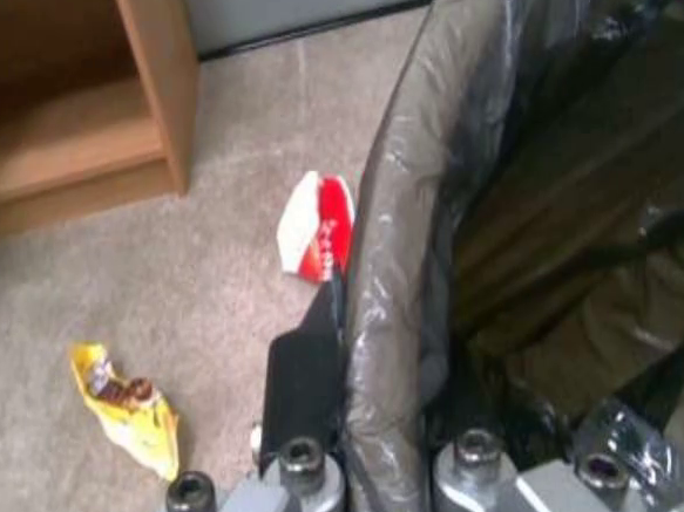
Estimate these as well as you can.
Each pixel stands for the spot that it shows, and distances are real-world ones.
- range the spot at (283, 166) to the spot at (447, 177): 74.6cm
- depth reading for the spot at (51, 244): 82.9cm
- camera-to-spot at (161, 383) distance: 65.2cm
